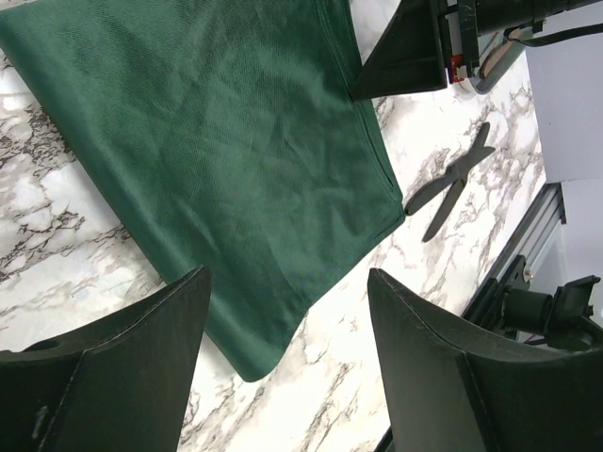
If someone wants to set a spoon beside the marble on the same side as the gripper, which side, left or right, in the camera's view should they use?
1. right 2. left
1. right
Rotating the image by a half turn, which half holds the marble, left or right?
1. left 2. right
2. right
